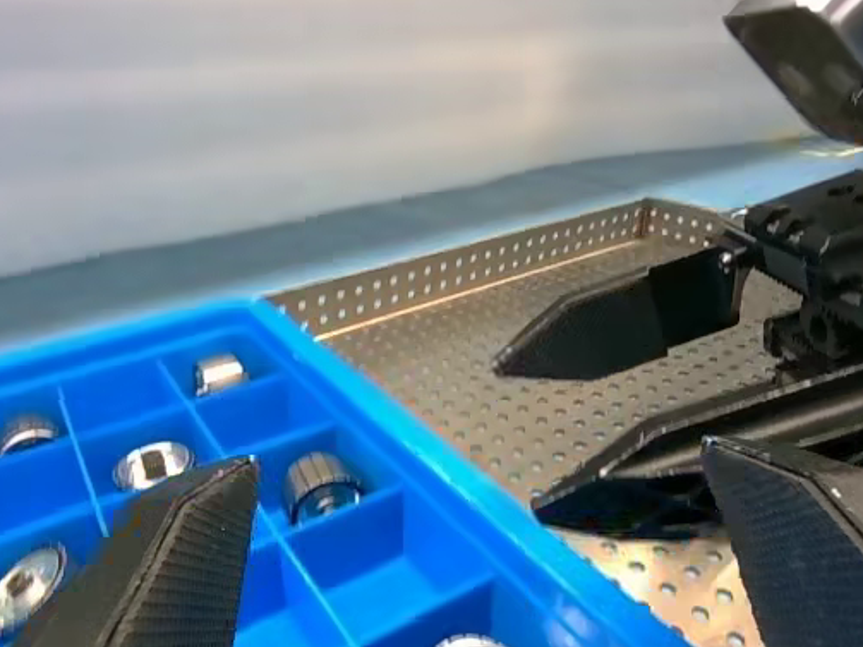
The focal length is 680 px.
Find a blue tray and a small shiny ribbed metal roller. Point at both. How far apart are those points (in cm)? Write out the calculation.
Blue tray: at (352, 594), depth ≈ 25.2 cm
Small shiny ribbed metal roller: at (318, 488), depth ≈ 26.2 cm
Difference across the image ≈ 4.1 cm
Depth difference = 26.2 − 25.2 = 1.0 cm
Straight-line distance = √(difference across the image² + depth difference²) = √(4.1² + 1.0²) = 4.2 cm
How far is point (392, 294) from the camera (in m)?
0.502
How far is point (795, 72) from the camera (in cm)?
14.3
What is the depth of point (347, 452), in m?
0.291
